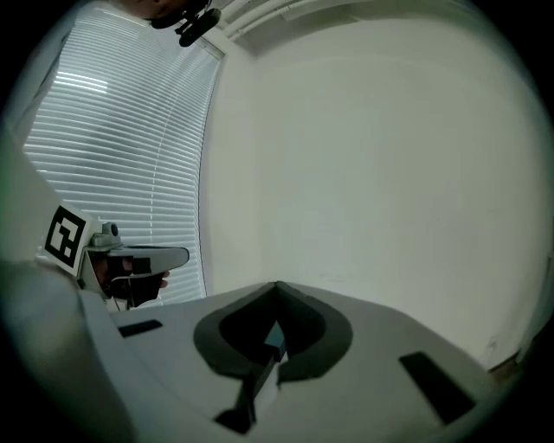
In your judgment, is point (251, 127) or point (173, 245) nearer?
point (173, 245)

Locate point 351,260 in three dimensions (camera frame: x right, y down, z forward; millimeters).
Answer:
(270, 150, 433)

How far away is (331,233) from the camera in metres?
0.473

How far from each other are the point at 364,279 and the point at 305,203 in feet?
1.231

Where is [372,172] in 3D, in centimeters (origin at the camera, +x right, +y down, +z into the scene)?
(34.0, -17.1, 39.3)

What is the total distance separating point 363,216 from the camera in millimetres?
414

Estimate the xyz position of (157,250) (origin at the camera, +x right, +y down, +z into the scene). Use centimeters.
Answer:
(-15.3, 3.9, 13.1)

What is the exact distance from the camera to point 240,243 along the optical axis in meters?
0.569

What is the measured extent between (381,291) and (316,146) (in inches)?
24.56

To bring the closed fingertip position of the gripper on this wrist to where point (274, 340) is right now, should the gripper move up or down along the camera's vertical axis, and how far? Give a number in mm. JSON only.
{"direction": "down", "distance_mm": 260}

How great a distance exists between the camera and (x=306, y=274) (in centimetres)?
52.3

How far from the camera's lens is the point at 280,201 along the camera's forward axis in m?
0.592

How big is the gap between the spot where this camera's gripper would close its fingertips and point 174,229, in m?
0.423

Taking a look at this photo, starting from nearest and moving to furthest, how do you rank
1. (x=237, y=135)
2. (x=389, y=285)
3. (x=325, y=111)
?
1. (x=389, y=285)
2. (x=325, y=111)
3. (x=237, y=135)

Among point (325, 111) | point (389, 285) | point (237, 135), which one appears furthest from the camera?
point (237, 135)

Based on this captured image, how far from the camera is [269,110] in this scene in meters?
0.630

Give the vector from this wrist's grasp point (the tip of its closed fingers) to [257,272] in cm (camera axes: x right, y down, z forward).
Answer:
(-9.8, 22.3, 54.5)

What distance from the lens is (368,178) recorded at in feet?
1.319

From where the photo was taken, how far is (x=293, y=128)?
0.557 metres

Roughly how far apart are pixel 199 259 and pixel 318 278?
45.9 centimetres

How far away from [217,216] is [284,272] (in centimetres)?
37.9

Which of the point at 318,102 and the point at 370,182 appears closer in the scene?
the point at 370,182

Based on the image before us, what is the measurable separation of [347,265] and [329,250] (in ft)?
0.289

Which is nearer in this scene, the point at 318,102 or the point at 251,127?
the point at 318,102

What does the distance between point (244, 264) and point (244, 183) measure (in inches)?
15.47

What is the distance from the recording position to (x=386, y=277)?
1.189 feet

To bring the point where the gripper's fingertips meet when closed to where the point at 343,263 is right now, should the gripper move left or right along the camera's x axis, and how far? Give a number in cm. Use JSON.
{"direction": "right", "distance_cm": 25.3}
